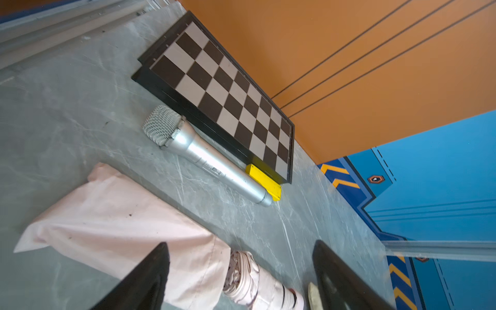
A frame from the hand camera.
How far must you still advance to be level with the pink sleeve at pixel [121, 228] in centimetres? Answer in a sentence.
Projected onto the approach axis, the distance from the fingertips to the pink sleeve at pixel [121, 228] comes to 5.6 cm.
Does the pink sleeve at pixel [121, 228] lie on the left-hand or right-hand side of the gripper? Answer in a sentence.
Compared with the jaws, the pink sleeve at pixel [121, 228] is off to the left.
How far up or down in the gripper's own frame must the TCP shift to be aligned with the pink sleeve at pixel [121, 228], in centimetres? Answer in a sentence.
The up/down move of the end effector in its own frame that lines it up with the pink sleeve at pixel [121, 228] is 4.9 cm down.
